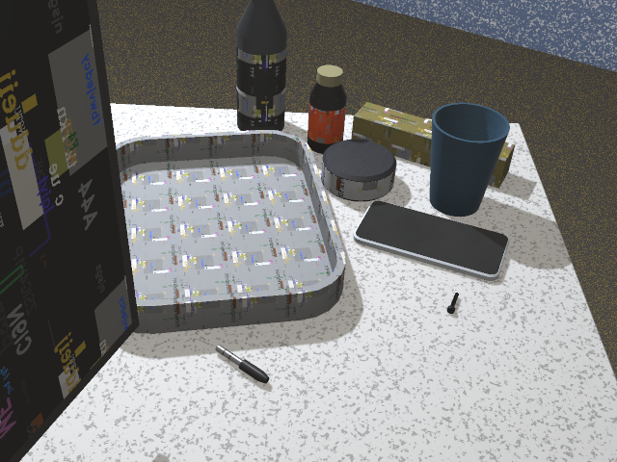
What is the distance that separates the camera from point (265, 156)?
925 mm

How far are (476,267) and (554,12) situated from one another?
253.7 cm

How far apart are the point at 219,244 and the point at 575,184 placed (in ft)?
6.08

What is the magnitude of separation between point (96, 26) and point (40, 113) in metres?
0.06

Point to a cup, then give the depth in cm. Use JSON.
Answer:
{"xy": [464, 159], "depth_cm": 79.6}

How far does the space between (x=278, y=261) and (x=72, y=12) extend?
15.74 inches

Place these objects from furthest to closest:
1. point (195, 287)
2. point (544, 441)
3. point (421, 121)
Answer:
1. point (421, 121)
2. point (195, 287)
3. point (544, 441)

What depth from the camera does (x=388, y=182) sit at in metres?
0.86

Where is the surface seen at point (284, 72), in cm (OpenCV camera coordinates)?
(-2.9, -19.2, 93.1)

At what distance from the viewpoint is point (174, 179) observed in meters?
0.88

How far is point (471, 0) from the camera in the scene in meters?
3.16

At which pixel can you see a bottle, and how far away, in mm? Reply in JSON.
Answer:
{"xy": [327, 109], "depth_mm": 901}

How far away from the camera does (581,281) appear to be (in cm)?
203.7

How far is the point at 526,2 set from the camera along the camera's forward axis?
3.05 m

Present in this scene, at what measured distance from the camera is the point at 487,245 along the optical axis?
804 mm

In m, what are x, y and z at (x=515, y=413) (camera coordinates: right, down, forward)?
(0.174, 0.154, 0.645)

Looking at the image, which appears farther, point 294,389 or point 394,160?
point 394,160

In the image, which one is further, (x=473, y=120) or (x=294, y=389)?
(x=473, y=120)

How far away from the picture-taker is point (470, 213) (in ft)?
2.81
